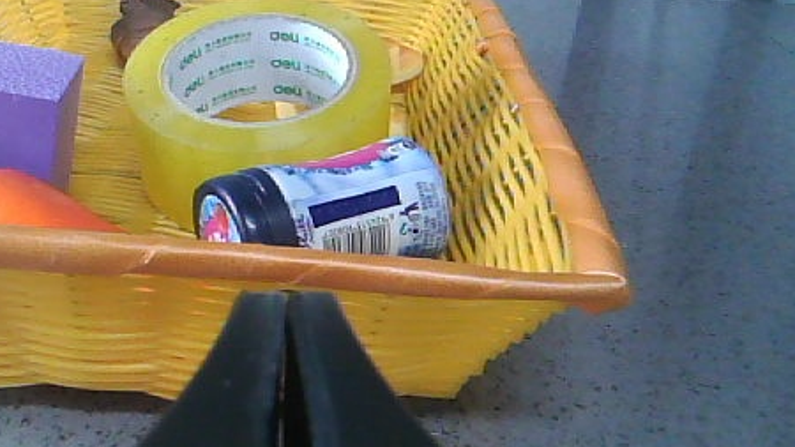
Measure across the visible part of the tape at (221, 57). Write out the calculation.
Actual size ~ 11.4 cm
Edges: (137, 141), (373, 33)
Size in pixels = sqrt((373 - 137)**2 + (141 - 33)**2) = 260 px
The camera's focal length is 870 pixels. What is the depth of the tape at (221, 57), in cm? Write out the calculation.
Distance from the camera = focal length * actual size / size in pixels = 870 * 11.4 / 260 = 38.1 cm
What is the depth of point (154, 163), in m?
0.349
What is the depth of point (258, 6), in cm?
40.3
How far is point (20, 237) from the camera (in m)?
0.214
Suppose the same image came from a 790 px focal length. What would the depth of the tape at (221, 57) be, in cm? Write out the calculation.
Distance from the camera = focal length * actual size / size in pixels = 790 * 11.4 / 260 = 34.6 cm
